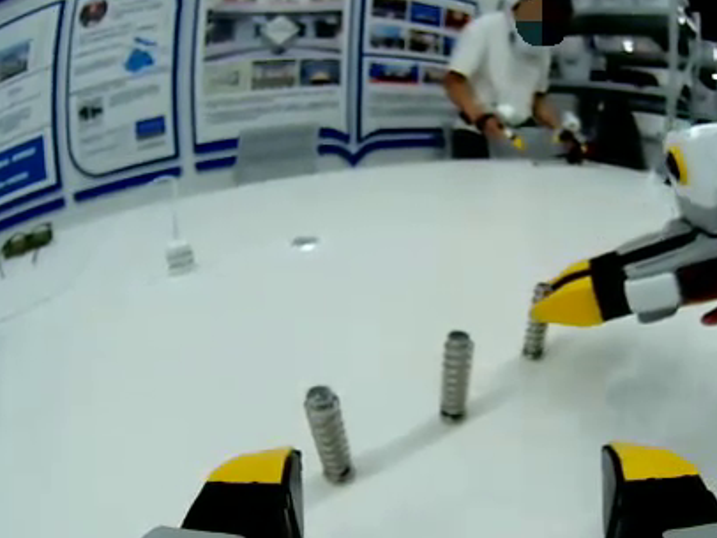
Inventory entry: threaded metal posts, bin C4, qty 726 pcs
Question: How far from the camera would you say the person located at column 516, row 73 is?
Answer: 1.307 m

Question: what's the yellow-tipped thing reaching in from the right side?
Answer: It looks like another robot gripper on an arm.

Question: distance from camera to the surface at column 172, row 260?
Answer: 0.415 m

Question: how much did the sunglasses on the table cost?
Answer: can't tell from the photo

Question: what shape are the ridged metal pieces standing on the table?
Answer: upright cylinders

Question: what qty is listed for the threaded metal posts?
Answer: 726 pcs

